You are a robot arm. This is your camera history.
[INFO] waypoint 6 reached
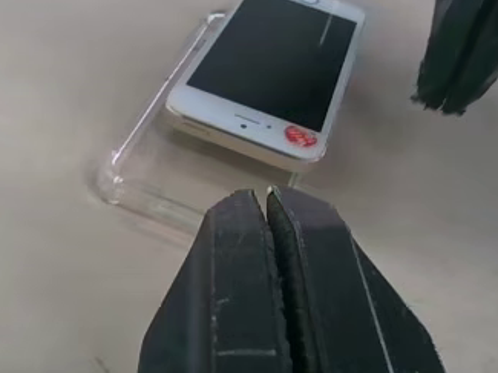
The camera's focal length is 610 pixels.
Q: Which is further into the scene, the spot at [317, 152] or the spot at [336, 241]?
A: the spot at [317, 152]
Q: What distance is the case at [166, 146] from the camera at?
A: 0.204m
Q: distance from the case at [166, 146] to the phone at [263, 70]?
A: 0.055m
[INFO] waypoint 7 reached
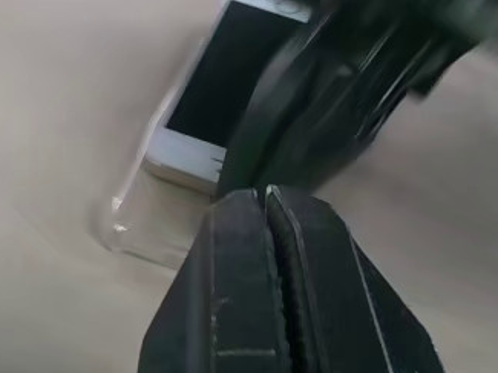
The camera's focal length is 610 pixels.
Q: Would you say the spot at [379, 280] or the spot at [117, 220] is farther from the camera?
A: the spot at [117, 220]
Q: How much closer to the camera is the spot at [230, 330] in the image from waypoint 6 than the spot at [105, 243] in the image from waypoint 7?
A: 0.115m
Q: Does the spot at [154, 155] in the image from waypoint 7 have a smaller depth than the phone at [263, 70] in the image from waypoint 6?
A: yes
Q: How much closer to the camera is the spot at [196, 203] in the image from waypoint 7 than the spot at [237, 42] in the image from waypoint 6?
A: 0.049m
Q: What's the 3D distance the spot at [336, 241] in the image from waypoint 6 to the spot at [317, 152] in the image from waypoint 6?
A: 0.131m
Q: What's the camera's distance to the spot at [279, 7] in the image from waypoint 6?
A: 0.277m
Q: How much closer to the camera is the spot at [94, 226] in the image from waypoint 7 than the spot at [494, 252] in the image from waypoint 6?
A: 0.028m
